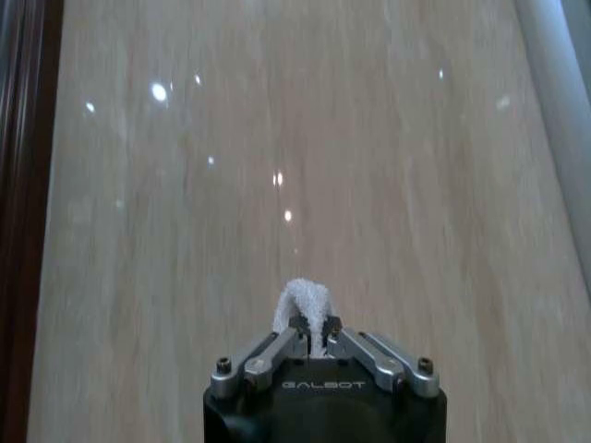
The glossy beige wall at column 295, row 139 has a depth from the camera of 30.5 cm.
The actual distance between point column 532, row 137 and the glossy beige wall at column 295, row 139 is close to 25.0 cm.
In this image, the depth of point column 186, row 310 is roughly 27.3 cm.
